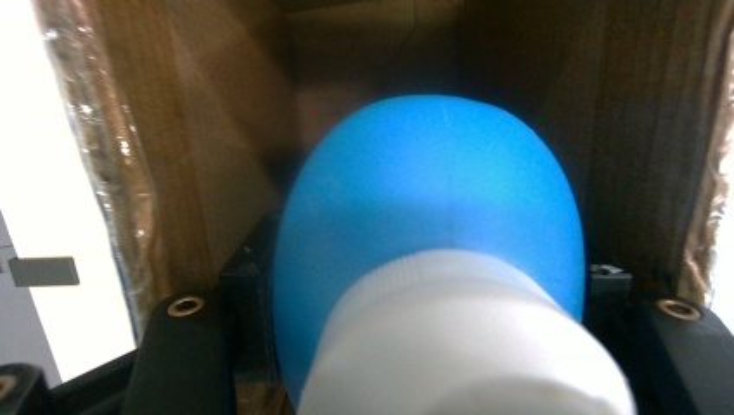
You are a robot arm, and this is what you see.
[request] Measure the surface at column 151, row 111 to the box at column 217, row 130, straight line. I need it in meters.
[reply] 0.028
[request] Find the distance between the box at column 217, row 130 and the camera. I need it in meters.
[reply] 0.098
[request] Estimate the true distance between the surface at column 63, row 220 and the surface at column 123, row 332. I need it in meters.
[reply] 0.091
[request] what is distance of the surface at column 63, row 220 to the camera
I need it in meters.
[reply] 0.251
